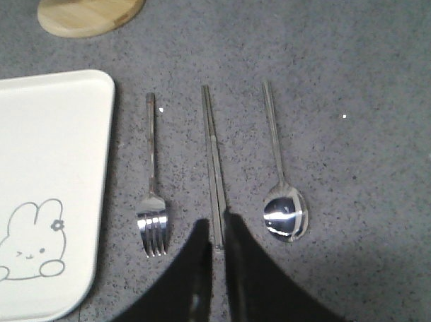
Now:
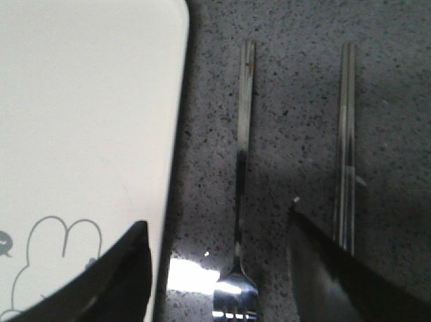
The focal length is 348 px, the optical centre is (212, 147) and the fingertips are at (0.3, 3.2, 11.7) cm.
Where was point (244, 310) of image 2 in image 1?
[158, 214]
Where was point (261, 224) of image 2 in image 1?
[167, 177]
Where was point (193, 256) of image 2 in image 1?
[125, 204]
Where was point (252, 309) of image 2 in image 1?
[164, 212]
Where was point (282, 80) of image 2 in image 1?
[171, 107]
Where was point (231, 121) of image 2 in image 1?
[144, 131]
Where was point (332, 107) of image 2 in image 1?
[200, 114]
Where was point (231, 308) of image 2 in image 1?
[149, 215]
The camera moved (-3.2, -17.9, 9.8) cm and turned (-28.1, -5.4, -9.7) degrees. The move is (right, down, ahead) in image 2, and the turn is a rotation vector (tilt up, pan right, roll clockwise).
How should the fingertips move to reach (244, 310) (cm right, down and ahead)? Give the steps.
Same point in image 1: (158, 214)
Lens distortion: small
With the camera's turn undone = (158, 214) rotated by (28.1, 5.4, 9.7) degrees = (195, 33)
Parallax in y = 33 - 310 = -277 px
Pixels from centre = 33 - 147 = -114 px
Depth = (focal length · move down - pixels from centre · move ahead) / parallax = (348 · (-17.9) - (-114) · 9.8) / (-277) = (-6229.2 - (-1117.2)) / (-277) = -5112 / (-277) = 18.5 cm
Right of the camera = (x - centre x) · depth / focal length = (244 - 212) · 18.5 / 348 = 1.7 cm
Down from the camera = (y - centre y) · depth / focal length = (310 - 147) · 18.5 / 348 = 8.7 cm
From the fingertips = (right, down, depth) - fingertips = (1.7, 8.7, 18.5) - (0.3, 3.2, 11.7) = (1.4, 5.5, 6.8) cm
Is that point where the fingertips would close? no
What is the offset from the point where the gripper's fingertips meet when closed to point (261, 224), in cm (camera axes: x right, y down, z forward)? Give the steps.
Same point in image 1: (167, 177)
Lens distortion: small
With the camera's turn undone = (167, 177) rotated by (28.1, 5.4, 9.7) degrees = (209, -7)
Parallax in y = -7 - 224 = -231 px
Pixels from centre = -7 - 147 = -154 px
Depth = (focal length · move down - pixels from centre · move ahead) / parallax = (348 · (-17.9) - (-154) · 9.8) / (-231) = (-6229.2 - (-1509.2)) / (-231) = -4720 / (-231) = 20.4 cm
Right of the camera = (x - centre x) · depth / focal length = (261 - 212) · 20.4 / 348 = 2.9 cm
Down from the camera = (y - centre y) · depth / focal length = (224 - 147) · 20.4 / 348 = 4.5 cm
From the fingertips = (right, down, depth) - fingertips = (2.9, 4.5, 20.4) - (0.3, 3.2, 11.7) = (2.6, 1.3, 8.7) cm
Is that point where the fingertips would close? no
